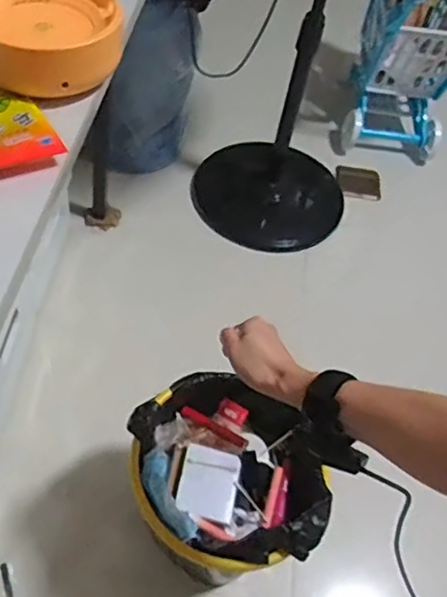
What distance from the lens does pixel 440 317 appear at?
5.100 feet

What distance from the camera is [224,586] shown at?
94.9 cm

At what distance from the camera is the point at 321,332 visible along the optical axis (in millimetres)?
1514

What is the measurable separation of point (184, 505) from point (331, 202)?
988 mm

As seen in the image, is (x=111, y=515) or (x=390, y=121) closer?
(x=111, y=515)

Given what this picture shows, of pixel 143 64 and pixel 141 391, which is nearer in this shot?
pixel 141 391

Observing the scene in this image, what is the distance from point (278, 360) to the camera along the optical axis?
1.961ft

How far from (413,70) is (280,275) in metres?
0.603

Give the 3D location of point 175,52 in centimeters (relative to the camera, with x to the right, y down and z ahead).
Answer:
(-10.8, -53.5, 126.4)

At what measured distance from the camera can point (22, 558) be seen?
0.908m

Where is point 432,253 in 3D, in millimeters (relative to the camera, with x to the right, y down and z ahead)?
(541, -116, 1596)

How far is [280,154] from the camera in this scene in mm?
1451

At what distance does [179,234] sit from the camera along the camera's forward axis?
56.55 inches

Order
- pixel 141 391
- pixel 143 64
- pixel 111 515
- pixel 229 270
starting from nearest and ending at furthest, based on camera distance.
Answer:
pixel 111 515 < pixel 141 391 < pixel 143 64 < pixel 229 270

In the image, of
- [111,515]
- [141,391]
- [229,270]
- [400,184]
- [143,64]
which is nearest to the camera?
[111,515]

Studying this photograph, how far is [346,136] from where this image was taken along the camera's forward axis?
160.5cm

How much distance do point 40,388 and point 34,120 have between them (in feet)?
2.382

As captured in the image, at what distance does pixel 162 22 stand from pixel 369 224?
75.6cm

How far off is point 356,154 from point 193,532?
116.5cm

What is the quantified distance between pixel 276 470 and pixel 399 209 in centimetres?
98.2

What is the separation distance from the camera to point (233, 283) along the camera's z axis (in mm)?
1466

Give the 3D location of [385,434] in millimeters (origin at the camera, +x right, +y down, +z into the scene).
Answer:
(130, 112, 493)

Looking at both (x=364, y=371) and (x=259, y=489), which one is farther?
(x=364, y=371)
